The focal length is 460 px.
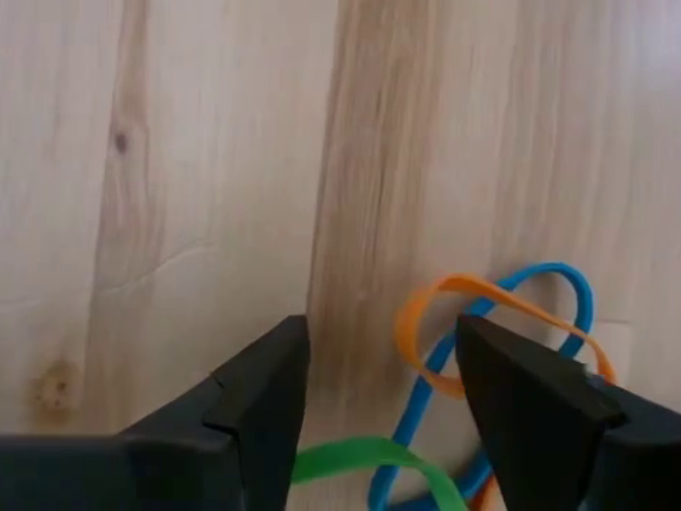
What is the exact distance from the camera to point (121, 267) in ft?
0.322

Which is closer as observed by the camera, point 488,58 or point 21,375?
point 21,375

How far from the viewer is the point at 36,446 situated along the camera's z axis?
0.034 meters

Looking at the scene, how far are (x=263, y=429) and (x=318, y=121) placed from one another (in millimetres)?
69

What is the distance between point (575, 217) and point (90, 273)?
12.0 centimetres

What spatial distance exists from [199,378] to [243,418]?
47mm

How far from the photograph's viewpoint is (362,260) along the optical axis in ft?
0.362

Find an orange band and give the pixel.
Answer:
[436, 330]

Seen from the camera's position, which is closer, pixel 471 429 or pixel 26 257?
pixel 26 257

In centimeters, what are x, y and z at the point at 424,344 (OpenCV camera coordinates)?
(2.1, 2.2, 11.4)

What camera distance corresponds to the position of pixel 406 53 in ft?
0.364

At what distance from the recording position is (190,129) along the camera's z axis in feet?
0.329

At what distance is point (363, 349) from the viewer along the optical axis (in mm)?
111

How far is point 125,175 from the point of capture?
98 mm

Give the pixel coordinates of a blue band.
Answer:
(556, 290)

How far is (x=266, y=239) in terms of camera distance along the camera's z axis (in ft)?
0.344

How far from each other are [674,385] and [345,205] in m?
0.110

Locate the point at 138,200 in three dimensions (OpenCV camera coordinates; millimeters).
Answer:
(-44, -12, 99)
